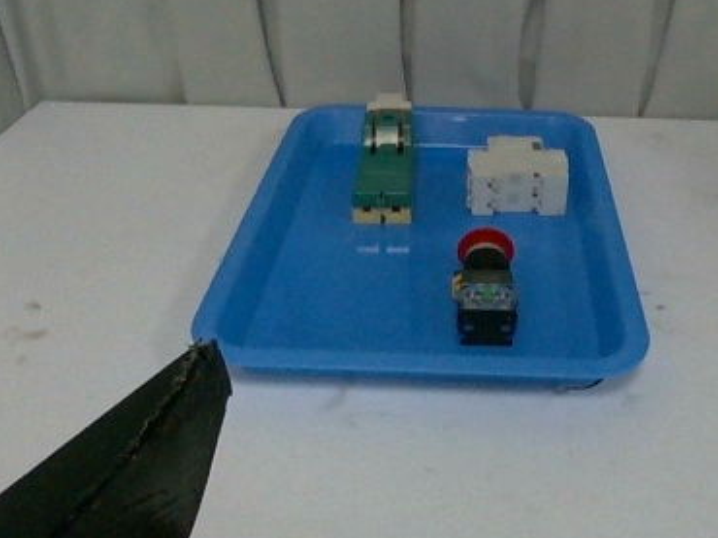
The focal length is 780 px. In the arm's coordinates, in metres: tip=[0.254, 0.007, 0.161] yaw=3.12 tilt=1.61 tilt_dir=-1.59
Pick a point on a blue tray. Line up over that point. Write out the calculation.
Blue tray: pixel (315, 305)
Going straight down, the gripper lands: below the image
Error right in the image: about -0.095 m
Error up in the image: about 0.335 m
Image right, in the arm's axes = (cos(yaw), sin(yaw)) = (cos(3.12), sin(3.12)) = (-1.000, 0.022)
Image up, in the arm's axes = (-sin(yaw), cos(yaw)) = (-0.022, -1.000)
Move = error right * image right + error up * image up = -0.095 * (-1.000, 0.022) + 0.335 * (-0.022, -1.000) = (0.088, -0.337) m
Goal = tip + move = (0.254, 0.007) + (0.088, -0.337) = (0.342, -0.330) m
Length of the move = sqrt(0.088^2 + (-0.337)^2) = 0.348 m
Lined up before moving (within 0.02 m)? 0.348 >= 0.02, so no
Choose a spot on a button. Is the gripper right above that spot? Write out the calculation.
Button: pixel (486, 282)
Going straight down, the gripper lands: below the image
Error right in the image: about 0.015 m
Error up in the image: about 0.316 m
Image right, in the arm's axes = (cos(yaw), sin(yaw)) = (cos(3.12), sin(3.12)) = (-1.000, 0.022)
Image up, in the arm's axes = (-sin(yaw), cos(yaw)) = (-0.022, -1.000)
Move = error right * image right + error up * image up = 0.015 * (-1.000, 0.022) + 0.316 * (-0.022, -1.000) = (-0.022, -0.316) m
Goal = tip + move = (0.254, 0.007) + (-0.022, -0.316) = (0.232, -0.309) m
Length of the move = sqrt((-0.022)^2 + (-0.316)^2) = 0.317 m
Lined up (within 0.02 m)? 0.317 >= 0.02, so no
